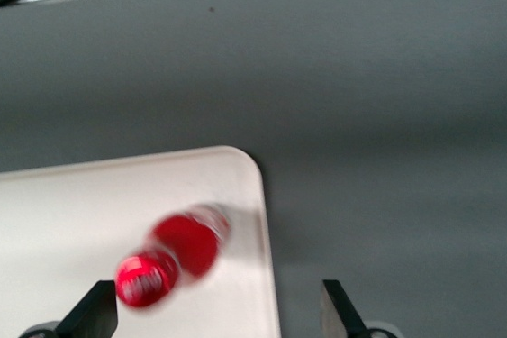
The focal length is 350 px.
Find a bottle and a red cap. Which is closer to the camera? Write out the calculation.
Bottle: at (179, 252), depth ≈ 22.9 cm
Red cap: at (147, 275), depth ≈ 18.7 cm
Compare the depths: 18.7 < 22.9
Closer to the camera: red cap
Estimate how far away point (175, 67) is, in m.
0.356
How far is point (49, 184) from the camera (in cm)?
35.6
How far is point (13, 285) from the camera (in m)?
0.353
